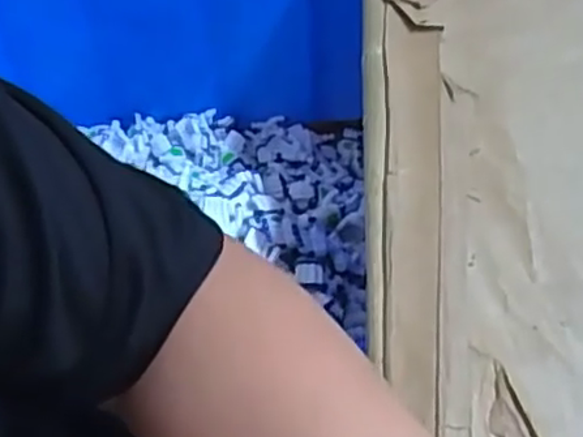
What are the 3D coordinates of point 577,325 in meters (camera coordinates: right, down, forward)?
(0.149, 0.055, 0.399)

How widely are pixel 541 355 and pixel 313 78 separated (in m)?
0.568

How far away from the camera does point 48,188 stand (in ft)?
0.871

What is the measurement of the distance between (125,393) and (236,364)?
0.064 m

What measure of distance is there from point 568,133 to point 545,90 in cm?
3.9

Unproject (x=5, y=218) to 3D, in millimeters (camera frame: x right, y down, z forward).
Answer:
(-91, 0, 248)

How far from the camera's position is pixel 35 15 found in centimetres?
85.3

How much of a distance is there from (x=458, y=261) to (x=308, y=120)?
55.0 centimetres

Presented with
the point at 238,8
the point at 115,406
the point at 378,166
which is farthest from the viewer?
the point at 238,8

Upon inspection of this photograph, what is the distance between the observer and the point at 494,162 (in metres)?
0.464

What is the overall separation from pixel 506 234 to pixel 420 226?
0.049 metres

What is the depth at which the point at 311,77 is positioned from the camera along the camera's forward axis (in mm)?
899

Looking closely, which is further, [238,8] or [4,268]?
[238,8]

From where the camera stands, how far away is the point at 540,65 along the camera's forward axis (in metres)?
0.513

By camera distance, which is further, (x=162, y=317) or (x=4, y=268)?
(x=162, y=317)

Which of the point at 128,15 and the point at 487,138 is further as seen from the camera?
the point at 128,15

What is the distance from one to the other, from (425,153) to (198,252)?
7.65 inches

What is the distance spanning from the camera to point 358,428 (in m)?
0.282

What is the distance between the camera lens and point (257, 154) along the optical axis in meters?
0.903

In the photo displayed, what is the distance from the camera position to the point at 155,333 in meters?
0.309

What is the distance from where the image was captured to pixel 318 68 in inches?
34.77

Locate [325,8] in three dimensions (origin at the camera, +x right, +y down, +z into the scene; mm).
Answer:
(36, -224, 805)

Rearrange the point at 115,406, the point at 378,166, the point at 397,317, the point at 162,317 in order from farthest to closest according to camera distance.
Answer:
the point at 378,166
the point at 397,317
the point at 115,406
the point at 162,317
